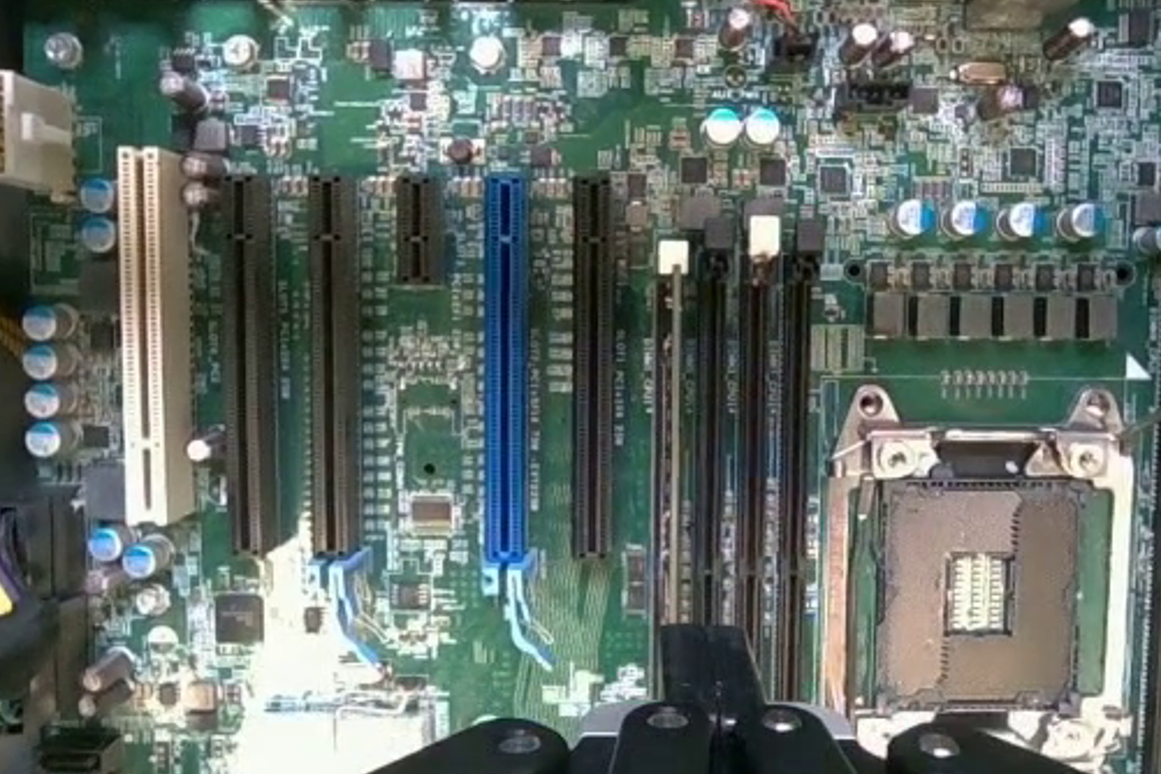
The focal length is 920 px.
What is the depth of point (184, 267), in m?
0.21
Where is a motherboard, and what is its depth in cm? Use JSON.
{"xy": [513, 337], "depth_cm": 21.5}
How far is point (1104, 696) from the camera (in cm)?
22.7
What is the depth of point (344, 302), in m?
0.22
